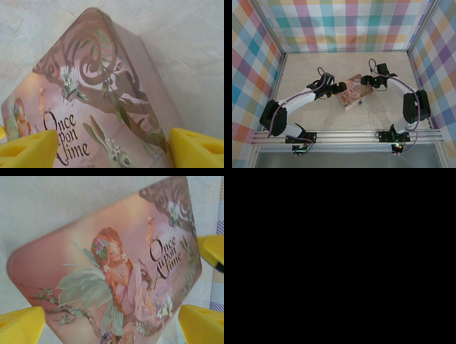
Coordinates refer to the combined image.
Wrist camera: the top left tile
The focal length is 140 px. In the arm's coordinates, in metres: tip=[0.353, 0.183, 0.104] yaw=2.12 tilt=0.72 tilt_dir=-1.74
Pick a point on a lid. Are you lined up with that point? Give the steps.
Lid: pixel (101, 105)
Where the gripper would land, going straight down: (117, 133)
Offset right in the image ≈ -0.014 m
Offset up in the image ≈ 0.019 m
Image right, in the arm's axes = (cos(yaw), sin(yaw)) = (cos(2.12), sin(2.12)) = (-0.522, 0.853)
Image up, in the arm's axes = (-sin(yaw), cos(yaw)) = (-0.853, -0.522)
Move = offset right × image right + offset up × image up = -0.014 × (-0.522, 0.853) + 0.019 × (-0.853, -0.522) = (-0.009, -0.022) m
Goal = tip + move = (0.353, 0.183) + (-0.009, -0.022) = (0.344, 0.161) m
Length of the move = √((-0.009)² + (-0.022)²) = 0.024 m
Lined up (within 0.02 m)? 0.024 ≥ 0.02, so no
